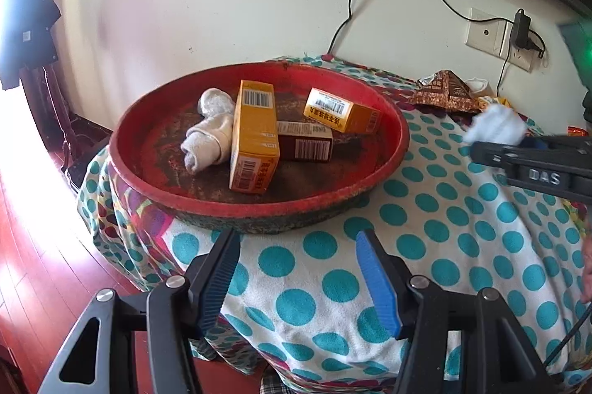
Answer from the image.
**Please compare the brown snack bag and the round red tray and say which is nearer to the camera.**
That would be the round red tray.

**From this photo, how wide is the smaller yellow box at pixel (344, 115)? No need to be exact.**
That'd be about 3cm.

**distance camera the smaller yellow box at pixel (344, 115)
No need to be exact.**
Looks like 23cm.

